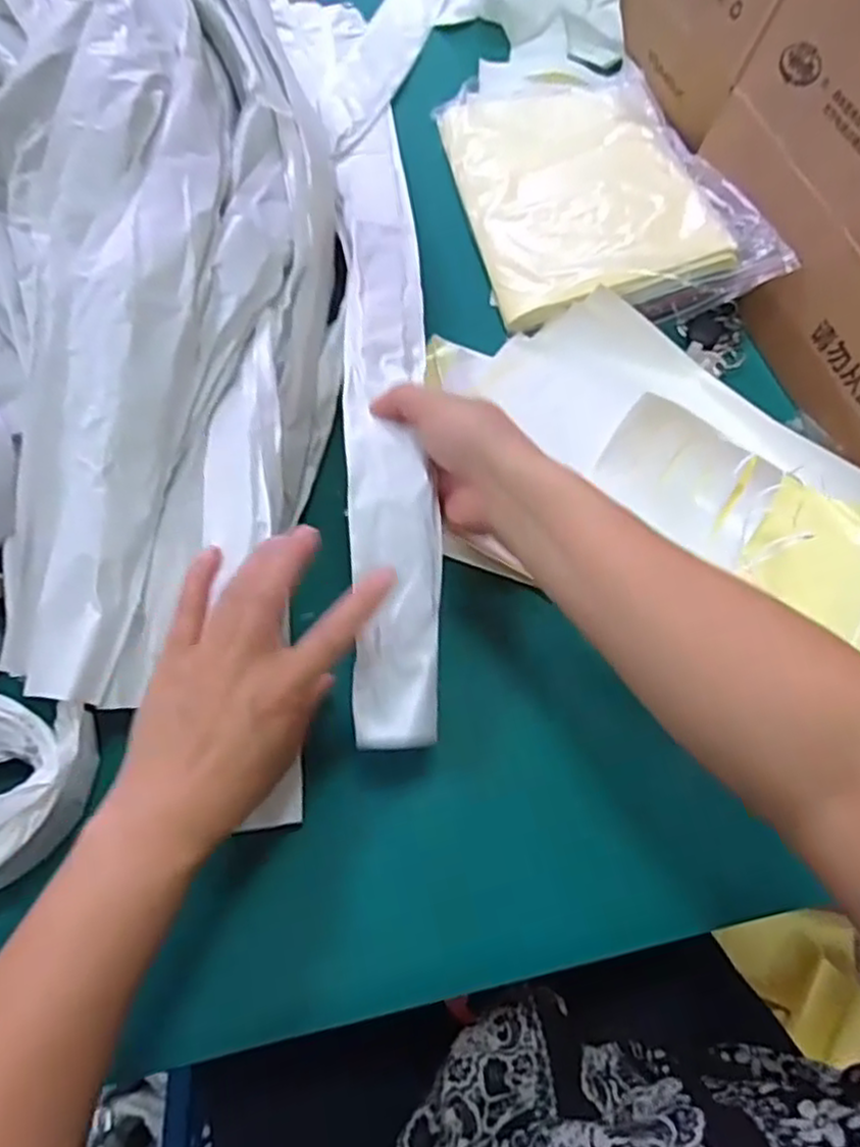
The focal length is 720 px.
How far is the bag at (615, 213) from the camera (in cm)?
62.9
